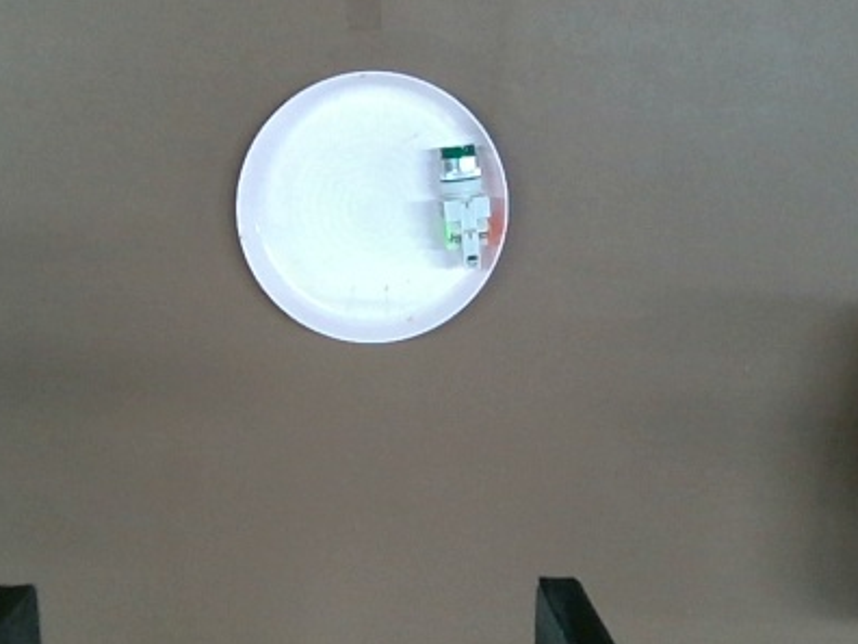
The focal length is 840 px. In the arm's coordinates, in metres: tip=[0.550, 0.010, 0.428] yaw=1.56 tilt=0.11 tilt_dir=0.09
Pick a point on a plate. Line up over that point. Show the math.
Plate: at (336, 204)
Spot straight below the gripper: (324, 246)
Offset right in the image ≈ 0.010 m
Offset up in the image ≈ 0.029 m
Image right, in the arm's axes = (cos(yaw), sin(yaw)) = (cos(1.56), sin(1.56)) = (0.011, 1.000)
Image up, in the arm's axes = (-sin(yaw), cos(yaw)) = (-1.000, 0.011)
Move = offset right × image right + offset up × image up = 0.010 × (0.011, 1.000) + 0.029 × (-1.000, 0.011) = (-0.029, 0.010) m
Target = tip + move = (0.550, 0.010) + (-0.029, 0.010) = (0.521, 0.020) m
Distance to move = √((-0.029)² + 0.010²) = 0.031 m
Lined up before the move (within 0.02 m)? 0.031 ≥ 0.02, so no
